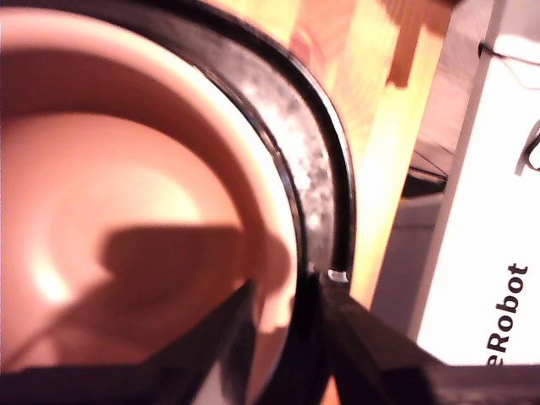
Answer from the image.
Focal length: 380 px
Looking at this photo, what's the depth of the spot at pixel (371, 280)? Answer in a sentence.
The distance from the camera to the spot at pixel (371, 280) is 31.9 centimetres.

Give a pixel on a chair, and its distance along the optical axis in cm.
No chair in view, so I can't say.

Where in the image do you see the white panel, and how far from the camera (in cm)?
(498, 211), 33.7 centimetres

